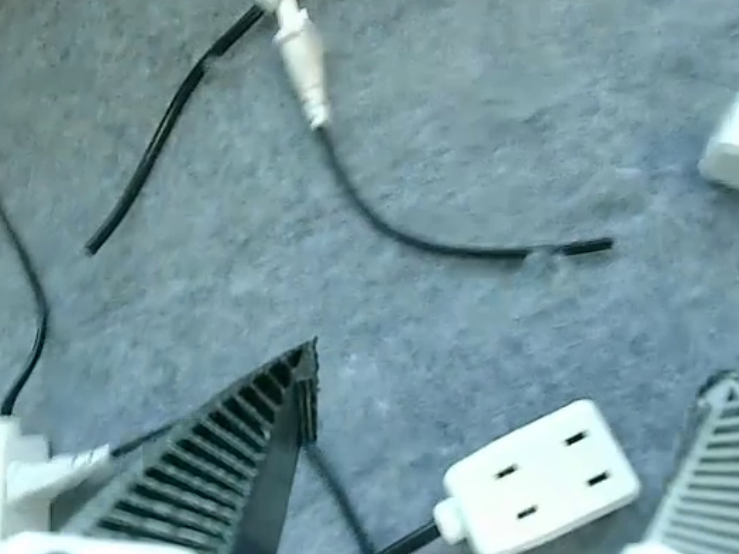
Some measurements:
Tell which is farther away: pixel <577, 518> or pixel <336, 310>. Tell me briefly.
Of the two, pixel <577, 518> and pixel <336, 310>, the farther is pixel <336, 310>.
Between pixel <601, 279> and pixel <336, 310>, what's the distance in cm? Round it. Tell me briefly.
The distance separating pixel <601, 279> and pixel <336, 310> is roughly 10cm.
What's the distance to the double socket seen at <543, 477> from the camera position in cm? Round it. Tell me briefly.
Measured from the camera, the double socket seen at <543, 477> is 19cm away.
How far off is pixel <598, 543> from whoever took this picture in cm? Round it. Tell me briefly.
Measured from the camera, pixel <598, 543> is 20cm away.
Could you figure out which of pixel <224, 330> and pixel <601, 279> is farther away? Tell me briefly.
Of pixel <224, 330> and pixel <601, 279>, the one sitting further away is pixel <224, 330>.
